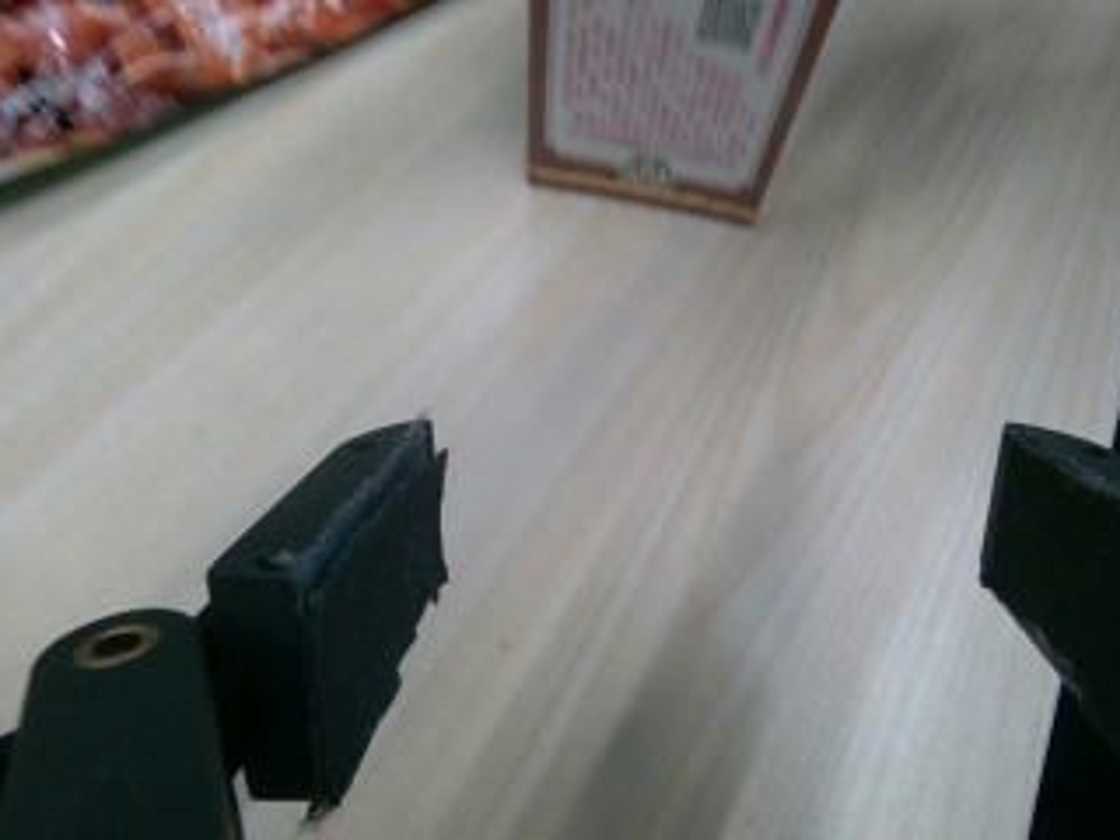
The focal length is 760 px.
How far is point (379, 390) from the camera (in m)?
0.159
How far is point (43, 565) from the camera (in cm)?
13.2
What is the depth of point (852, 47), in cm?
24.3
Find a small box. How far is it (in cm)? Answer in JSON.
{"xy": [666, 78], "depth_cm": 16.8}
